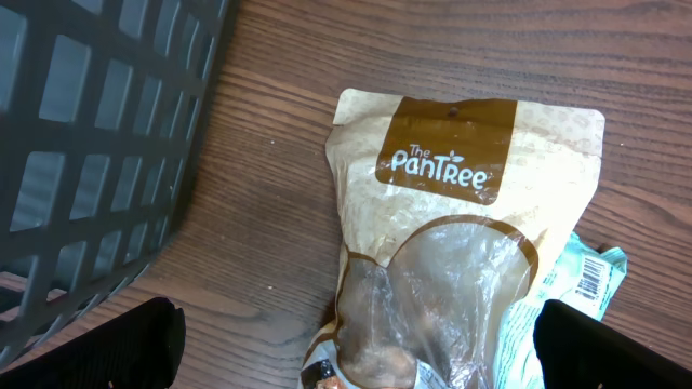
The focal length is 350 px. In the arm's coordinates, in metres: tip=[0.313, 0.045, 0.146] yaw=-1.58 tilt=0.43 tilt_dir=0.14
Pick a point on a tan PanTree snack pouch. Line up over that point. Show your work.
Tan PanTree snack pouch: pixel (467, 174)
Where the gripper would land: (357, 247)
Gap right in the image ≈ 0.061 m
Gap up in the image ≈ 0.044 m
Image right, in the arm's axes = (cos(yaw), sin(yaw)) = (cos(-1.58), sin(-1.58)) = (-0.009, -1.000)
Image up, in the arm's axes = (-sin(yaw), cos(yaw)) = (1.000, -0.009)
Move = gap right * image right + gap up * image up = 0.061 * (-0.009, -1.000) + 0.044 * (1.000, -0.009) = (0.043, -0.061) m
Target = tip + move = (0.313, 0.045) + (0.043, -0.061) = (0.356, -0.016) m
Length of the move = sqrt(0.043^2 + (-0.061)^2) = 0.075 m
Already lined up (within 0.02 m)? 0.075 >= 0.02, so no
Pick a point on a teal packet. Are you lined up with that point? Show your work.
Teal packet: pixel (582, 281)
Where the gripper would land: (357, 247)
Gap right in the image ≈ 0.138 m
Gap up in the image ≈ -0.021 m
Image right, in the arm's axes = (cos(yaw), sin(yaw)) = (cos(-1.58), sin(-1.58)) = (-0.009, -1.000)
Image up, in the arm's axes = (-sin(yaw), cos(yaw)) = (1.000, -0.009)
Move = gap right * image right + gap up * image up = 0.138 * (-0.009, -1.000) + (-0.021) * (1.000, -0.009) = (-0.022, -0.138) m
Target = tip + move = (0.313, 0.045) + (-0.022, -0.138) = (0.291, -0.093) m
Length of the move = sqrt((-0.022)^2 + (-0.138)^2) = 0.140 m
Lined up (within 0.02 m)? 0.140 >= 0.02, so no
